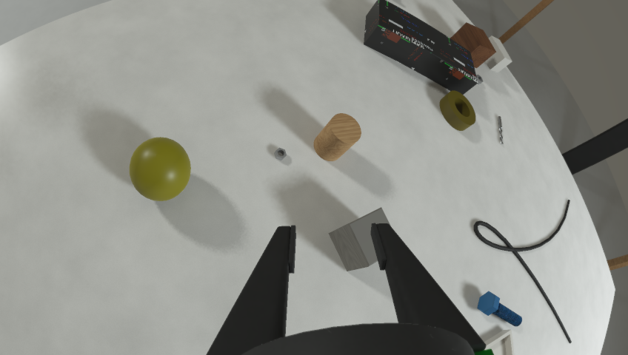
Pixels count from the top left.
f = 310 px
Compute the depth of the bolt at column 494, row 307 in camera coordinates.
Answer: 29.3 centimeters
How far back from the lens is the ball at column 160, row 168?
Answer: 19.5 centimeters
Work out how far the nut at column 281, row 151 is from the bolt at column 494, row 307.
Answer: 29.0 centimeters
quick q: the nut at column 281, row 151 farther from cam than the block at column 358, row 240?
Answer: yes
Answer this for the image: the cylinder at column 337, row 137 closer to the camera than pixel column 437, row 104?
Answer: yes
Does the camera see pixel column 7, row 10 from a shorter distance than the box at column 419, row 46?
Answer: no
